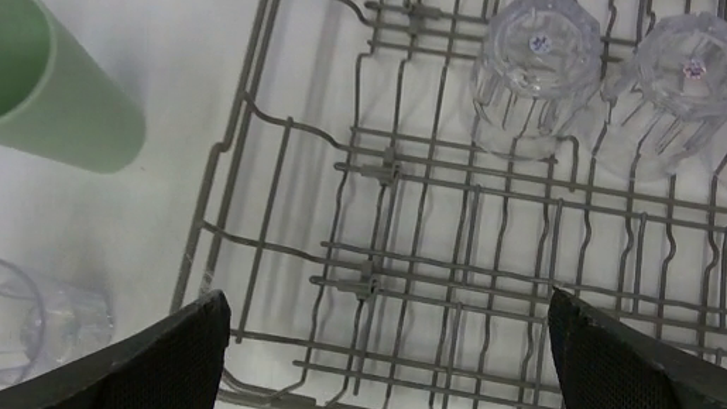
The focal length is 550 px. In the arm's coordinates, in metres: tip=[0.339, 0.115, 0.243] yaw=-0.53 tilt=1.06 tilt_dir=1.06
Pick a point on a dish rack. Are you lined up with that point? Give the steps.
Dish rack: pixel (387, 260)
Where the gripper would land, going straight down: (399, 323)
Gap right in the image: about -0.008 m
Gap up in the image: about 0.044 m
Image right, in the arm's axes = (cos(yaw), sin(yaw)) = (cos(-0.53), sin(-0.53)) = (0.863, -0.506)
Image up, in the arm's axes = (-sin(yaw), cos(yaw)) = (0.506, 0.863)
Move = gap right * image right + gap up * image up = -0.008 * (0.863, -0.506) + 0.044 * (0.506, 0.863) = (0.015, 0.042) m
Goal = tip + move = (0.339, 0.115) + (0.015, 0.042) = (0.354, 0.157) m
Distance to move = sqrt(0.015^2 + 0.042^2) = 0.045 m
Lined up (within 0.02 m)? 0.045 >= 0.02, so no
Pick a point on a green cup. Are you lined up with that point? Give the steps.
Green cup: pixel (7, 35)
Where the gripper would land, going straight down: (399, 323)
Gap right in the image: about -0.236 m
Gap up in the image: about 0.172 m
Image right, in the arm's axes = (cos(yaw), sin(yaw)) = (cos(-0.53), sin(-0.53)) = (0.863, -0.506)
Image up, in the arm's axes = (-sin(yaw), cos(yaw)) = (0.506, 0.863)
Move = gap right * image right + gap up * image up = -0.236 * (0.863, -0.506) + 0.172 * (0.506, 0.863) = (-0.117, 0.268) m
Goal = tip + move = (0.339, 0.115) + (-0.117, 0.268) = (0.222, 0.383) m
Distance to move = sqrt((-0.117)^2 + 0.268^2) = 0.292 m
Lined up (within 0.02 m)? 0.292 >= 0.02, so no
